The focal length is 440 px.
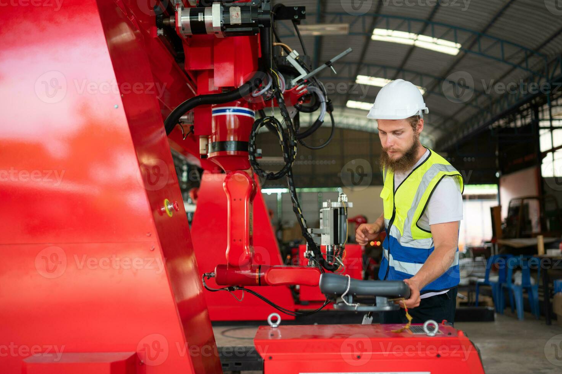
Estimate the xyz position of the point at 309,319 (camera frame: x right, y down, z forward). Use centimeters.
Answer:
(28, 132, 441)

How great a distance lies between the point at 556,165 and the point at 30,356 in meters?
16.1

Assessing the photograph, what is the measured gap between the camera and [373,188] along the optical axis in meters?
21.8

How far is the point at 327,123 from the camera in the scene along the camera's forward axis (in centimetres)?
2245

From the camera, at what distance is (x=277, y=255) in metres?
4.33

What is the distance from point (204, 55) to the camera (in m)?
2.26

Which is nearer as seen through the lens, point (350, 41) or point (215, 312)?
point (215, 312)

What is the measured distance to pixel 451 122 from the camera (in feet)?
60.7

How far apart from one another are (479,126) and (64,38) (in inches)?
645

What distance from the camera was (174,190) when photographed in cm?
170

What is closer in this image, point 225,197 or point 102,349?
point 102,349

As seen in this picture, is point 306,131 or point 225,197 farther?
point 225,197

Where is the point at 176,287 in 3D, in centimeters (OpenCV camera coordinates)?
(-34, 33, 145)

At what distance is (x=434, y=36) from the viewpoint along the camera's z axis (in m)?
11.5

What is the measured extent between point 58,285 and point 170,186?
1.62ft

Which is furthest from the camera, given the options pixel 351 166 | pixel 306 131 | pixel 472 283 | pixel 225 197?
pixel 351 166

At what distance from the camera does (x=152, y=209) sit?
56.0 inches

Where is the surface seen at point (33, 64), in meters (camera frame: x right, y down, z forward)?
(-0.81, -0.40, 1.46)

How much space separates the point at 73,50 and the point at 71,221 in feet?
1.83

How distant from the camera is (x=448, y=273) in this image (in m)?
1.86

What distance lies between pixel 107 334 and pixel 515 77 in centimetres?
1425

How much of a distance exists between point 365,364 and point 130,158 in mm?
934

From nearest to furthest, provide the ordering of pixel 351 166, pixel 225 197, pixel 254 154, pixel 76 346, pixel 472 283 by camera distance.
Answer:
pixel 76 346 < pixel 254 154 < pixel 225 197 < pixel 472 283 < pixel 351 166
